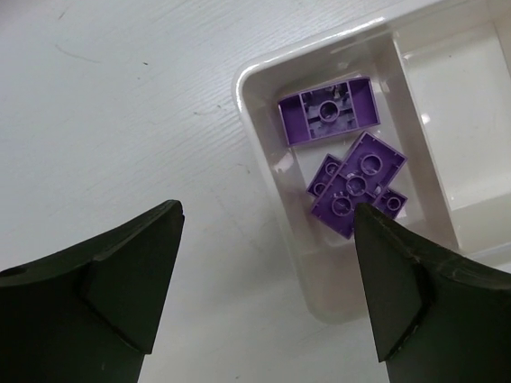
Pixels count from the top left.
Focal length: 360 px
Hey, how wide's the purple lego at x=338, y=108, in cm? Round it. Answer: That'd be about 3 cm.
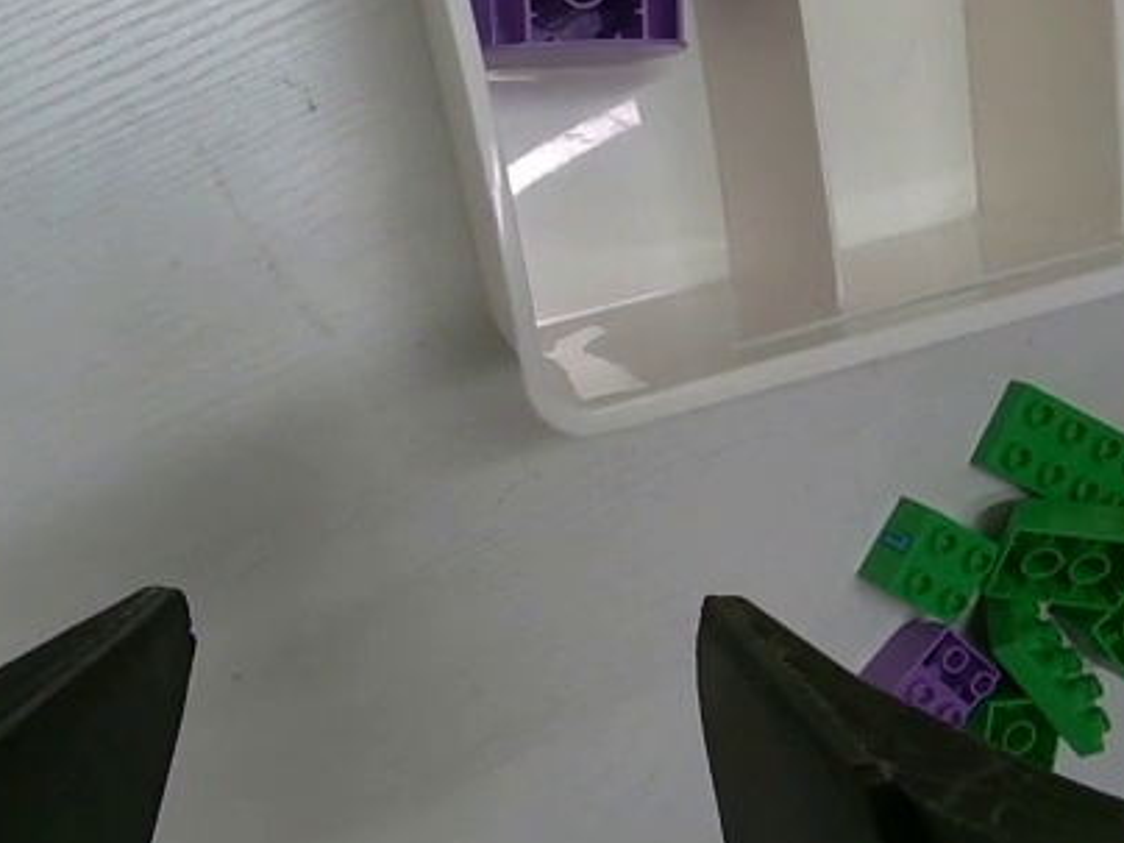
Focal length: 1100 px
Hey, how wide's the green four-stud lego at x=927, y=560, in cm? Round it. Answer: That'd be about 4 cm.
